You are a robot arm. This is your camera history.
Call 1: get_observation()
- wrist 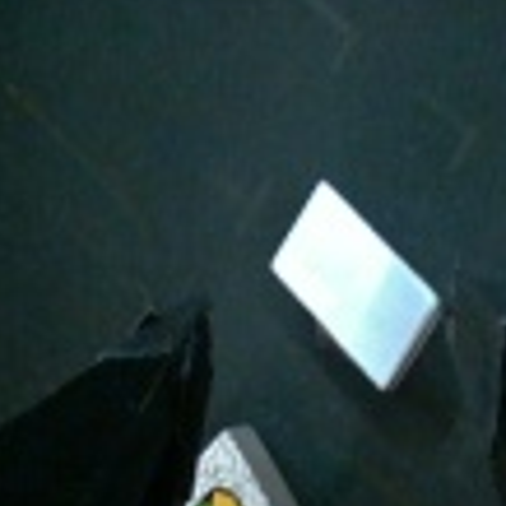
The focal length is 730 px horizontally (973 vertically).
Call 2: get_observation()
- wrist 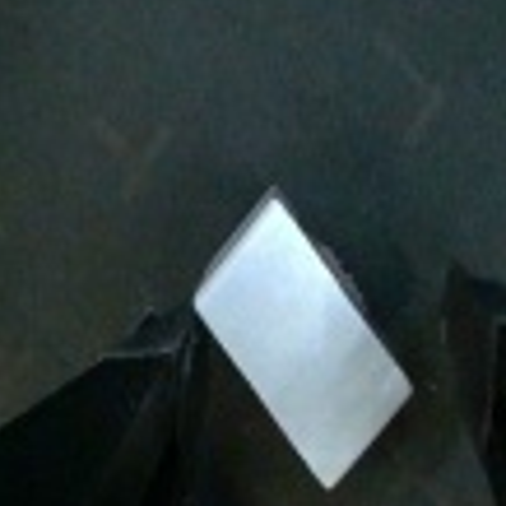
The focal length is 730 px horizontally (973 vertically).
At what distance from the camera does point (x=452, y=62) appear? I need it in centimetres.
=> 16.6 centimetres
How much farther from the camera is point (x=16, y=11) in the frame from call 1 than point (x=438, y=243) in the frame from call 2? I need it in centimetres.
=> 9.7 centimetres
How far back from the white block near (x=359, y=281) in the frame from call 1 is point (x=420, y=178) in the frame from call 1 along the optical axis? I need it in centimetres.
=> 3.6 centimetres
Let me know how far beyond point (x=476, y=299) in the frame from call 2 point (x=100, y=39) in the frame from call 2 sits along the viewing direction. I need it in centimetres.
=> 4.5 centimetres
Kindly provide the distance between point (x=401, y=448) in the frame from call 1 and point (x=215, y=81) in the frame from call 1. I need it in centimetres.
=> 10.5 centimetres
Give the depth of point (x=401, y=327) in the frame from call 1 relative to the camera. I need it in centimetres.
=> 17.5 centimetres
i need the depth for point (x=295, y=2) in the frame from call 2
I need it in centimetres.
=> 16.8 centimetres
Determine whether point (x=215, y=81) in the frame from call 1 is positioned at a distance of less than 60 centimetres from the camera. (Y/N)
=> Y
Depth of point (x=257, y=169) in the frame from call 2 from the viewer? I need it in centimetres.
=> 17.2 centimetres
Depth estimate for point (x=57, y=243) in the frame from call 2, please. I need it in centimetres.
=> 17.6 centimetres
